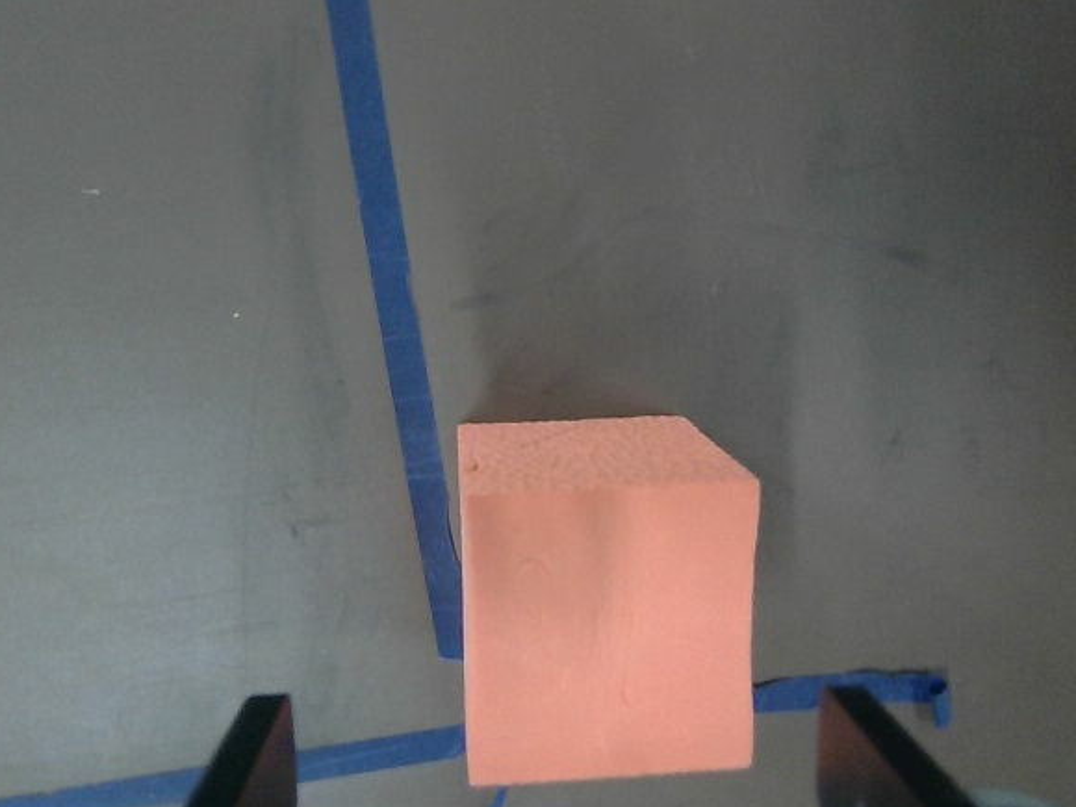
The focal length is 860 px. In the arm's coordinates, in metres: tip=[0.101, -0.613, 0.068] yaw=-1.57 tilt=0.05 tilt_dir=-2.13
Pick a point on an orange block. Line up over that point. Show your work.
Orange block: at (609, 600)
Where the gripper would land: (542, 677)
Offset right in the picture ~ 0.014 m
Offset up in the picture ~ 0.016 m
Picture right, in the arm's axes = (cos(yaw), sin(yaw)) = (cos(-1.57), sin(-1.57)) = (0.001, -1.000)
Picture up, in the arm's axes = (-sin(yaw), cos(yaw)) = (1.000, 0.001)
Move = offset right * picture right + offset up * picture up = 0.014 * (0.001, -1.000) + 0.016 * (1.000, 0.001) = (0.016, -0.014) m
Goal = tip + move = (0.101, -0.613) + (0.016, -0.014) = (0.117, -0.627) m
Distance to move = sqrt(0.016**2 + (-0.014)**2) = 0.021 m
Lined up to begin with (within 0.02 m)? 0.021 >= 0.02, so no
